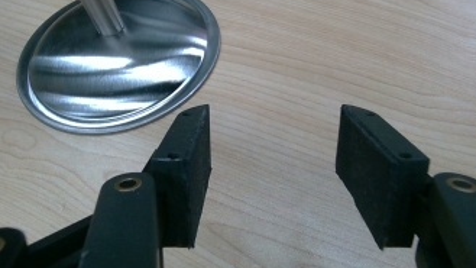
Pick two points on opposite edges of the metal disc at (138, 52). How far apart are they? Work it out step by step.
Actual size: about 14.5 cm
Endpoints: (19, 94), (217, 25)
Size in pixels = sqrt((217 - 19)^2 + (94 - 25)^2) = 210 px
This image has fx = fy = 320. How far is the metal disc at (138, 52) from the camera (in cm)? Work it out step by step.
Depth = focal length * actual size / size in pixels = 320 * 14.5 / 210 = 22.1 cm
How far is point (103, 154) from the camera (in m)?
0.187
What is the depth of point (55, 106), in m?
0.203
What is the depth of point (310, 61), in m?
0.221
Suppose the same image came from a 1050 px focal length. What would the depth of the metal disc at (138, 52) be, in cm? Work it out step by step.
Depth = focal length * actual size / size in pixels = 1050 * 14.5 / 210 = 72.5 cm
